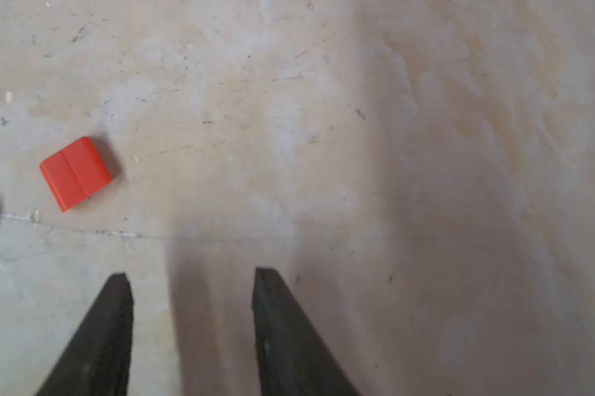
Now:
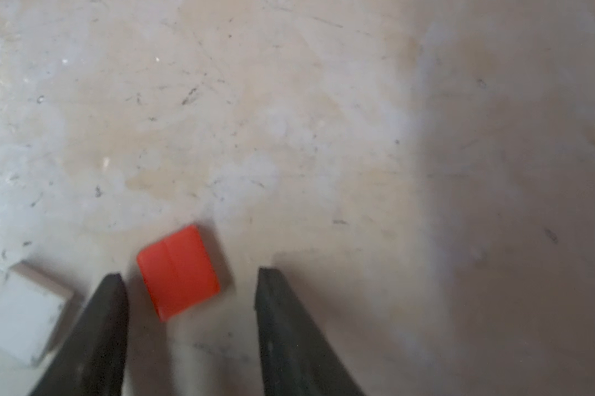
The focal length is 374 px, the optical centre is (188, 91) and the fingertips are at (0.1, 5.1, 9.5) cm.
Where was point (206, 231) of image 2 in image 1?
[100, 142]
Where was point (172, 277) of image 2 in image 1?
[71, 179]
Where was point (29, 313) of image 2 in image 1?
out of view
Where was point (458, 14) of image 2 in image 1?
out of view
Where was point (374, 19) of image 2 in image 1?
out of view
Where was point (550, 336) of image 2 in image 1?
[361, 185]
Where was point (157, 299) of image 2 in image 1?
[60, 197]
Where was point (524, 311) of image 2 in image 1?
[343, 170]
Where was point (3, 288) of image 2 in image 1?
out of view
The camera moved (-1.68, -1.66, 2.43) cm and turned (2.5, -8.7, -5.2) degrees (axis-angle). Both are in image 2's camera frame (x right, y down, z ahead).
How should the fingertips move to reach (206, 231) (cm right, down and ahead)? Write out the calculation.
In image 1: (100, 142)
Lens distortion: small
Corrected for the turn = (100, 142) rotated by (-2.5, 8.7, 5.2) degrees = (153, 152)
Parallax in y = 152 - 231 = -79 px
Pixels from centre = 152 - 91 = 61 px
Depth = (focal length × move down - pixels from centre × move ahead) / parallax = (374 × (-1.66) - 61 × 2.43) / (-79) = (-620.84 - 148.23) / (-79) = -769.07 / (-79) = 9.7 cm
Right of the camera ≈ 0.5 cm
Down from the camera ≈ 3.4 cm
From the fingertips = (right, down, depth) - fingertips = (0.5, 3.4, 9.7) - (0.1, 5.1, 9.5) = (0.4, -1.7, 0.2) cm
If I closed now, would that point be between the fingertips? maybe
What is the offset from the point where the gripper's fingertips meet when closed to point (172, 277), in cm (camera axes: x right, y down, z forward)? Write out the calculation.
In image 1: (71, 179)
Lens distortion: small
Corrected for the turn = (71, 179) rotated by (-2.5, 8.7, 5.2) degrees = (122, 185)
Parallax in y = 185 - 277 = -92 px
Pixels from centre = 185 - 91 = 94 px
Depth = (focal length × move down - pixels from centre × move ahead) / parallax = (374 × (-1.66) - 94 × 2.43) / (-92) = (-620.84 - 228.42) / (-92) = -849.26 / (-92) = 9.2 cm
Right of the camera ≈ -0.4 cm
Down from the camera ≈ 4.3 cm
From the fingertips = (right, down, depth) - fingertips = (-0.4, 4.3, 9.2) - (0.1, 5.1, 9.5) = (-0.5, -0.8, -0.3) cm
If I closed now, would that point be between the fingertips? yes
